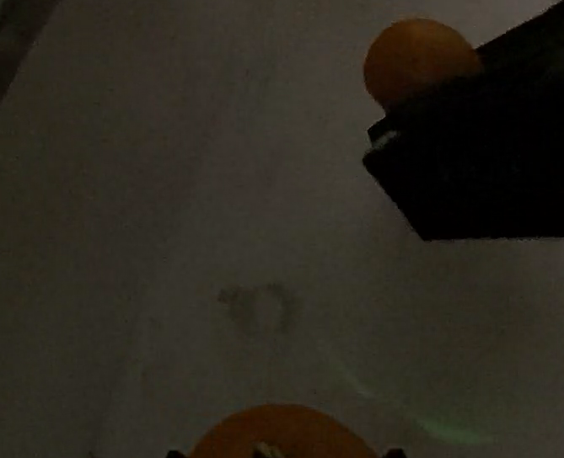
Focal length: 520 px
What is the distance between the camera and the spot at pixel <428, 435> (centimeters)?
I'd say 16.0 centimeters.
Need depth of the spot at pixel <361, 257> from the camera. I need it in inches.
Around 7.5 inches.
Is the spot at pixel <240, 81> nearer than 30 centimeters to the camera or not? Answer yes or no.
yes
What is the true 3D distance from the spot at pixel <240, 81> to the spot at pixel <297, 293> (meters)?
0.103 meters or so.
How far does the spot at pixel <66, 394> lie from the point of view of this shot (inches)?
Close to 5.9 inches.
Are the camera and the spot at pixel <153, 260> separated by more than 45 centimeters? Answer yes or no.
no
